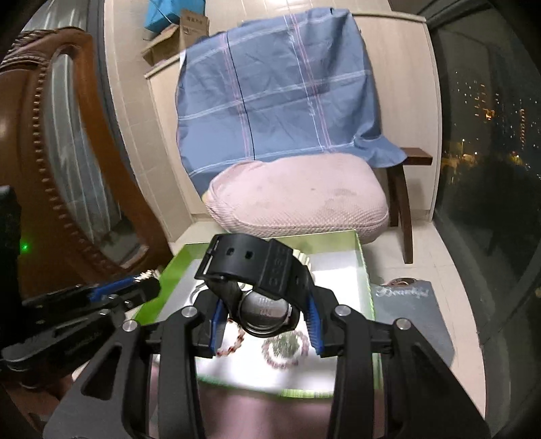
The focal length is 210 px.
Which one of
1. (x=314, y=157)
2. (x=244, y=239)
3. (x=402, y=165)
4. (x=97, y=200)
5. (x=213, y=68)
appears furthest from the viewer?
(x=97, y=200)

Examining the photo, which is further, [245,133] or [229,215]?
[245,133]

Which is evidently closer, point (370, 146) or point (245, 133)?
point (370, 146)

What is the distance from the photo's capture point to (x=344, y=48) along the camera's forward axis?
1.977ft

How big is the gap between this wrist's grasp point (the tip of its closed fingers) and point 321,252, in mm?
171

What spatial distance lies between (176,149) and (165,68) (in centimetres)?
53.5

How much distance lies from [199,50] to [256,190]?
0.908m

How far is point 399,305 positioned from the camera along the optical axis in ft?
0.679

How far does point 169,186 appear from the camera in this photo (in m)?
1.230

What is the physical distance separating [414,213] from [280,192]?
947 millimetres

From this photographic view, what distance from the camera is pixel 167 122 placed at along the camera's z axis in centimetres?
106.6

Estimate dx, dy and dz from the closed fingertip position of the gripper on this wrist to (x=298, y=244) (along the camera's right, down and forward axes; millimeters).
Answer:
(42, -2, 156)

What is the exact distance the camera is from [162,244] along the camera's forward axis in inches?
12.64

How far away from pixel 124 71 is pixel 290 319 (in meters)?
1.385

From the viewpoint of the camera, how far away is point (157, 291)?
0.147m

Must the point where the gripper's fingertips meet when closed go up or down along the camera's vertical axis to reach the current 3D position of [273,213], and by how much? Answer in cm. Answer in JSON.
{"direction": "up", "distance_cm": 4.7}

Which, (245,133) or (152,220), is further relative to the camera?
(245,133)

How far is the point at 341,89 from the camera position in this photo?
2.304 feet

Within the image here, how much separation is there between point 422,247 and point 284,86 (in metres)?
0.978

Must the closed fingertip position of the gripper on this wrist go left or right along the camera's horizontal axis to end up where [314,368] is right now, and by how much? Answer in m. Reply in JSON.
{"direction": "right", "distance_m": 0.050}

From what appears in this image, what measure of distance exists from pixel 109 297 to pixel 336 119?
2.988 feet

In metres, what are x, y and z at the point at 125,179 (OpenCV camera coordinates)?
(-0.222, -0.063, 0.268)

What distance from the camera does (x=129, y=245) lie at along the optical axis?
1.349m

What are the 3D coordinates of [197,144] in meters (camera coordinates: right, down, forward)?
(-0.326, -0.352, 0.888)

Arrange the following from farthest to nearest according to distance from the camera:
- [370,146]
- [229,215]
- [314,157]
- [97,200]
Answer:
[97,200] → [370,146] → [314,157] → [229,215]

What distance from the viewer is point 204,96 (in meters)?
0.851

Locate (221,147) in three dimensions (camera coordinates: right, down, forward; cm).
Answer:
(-20.6, -32.9, 88.6)
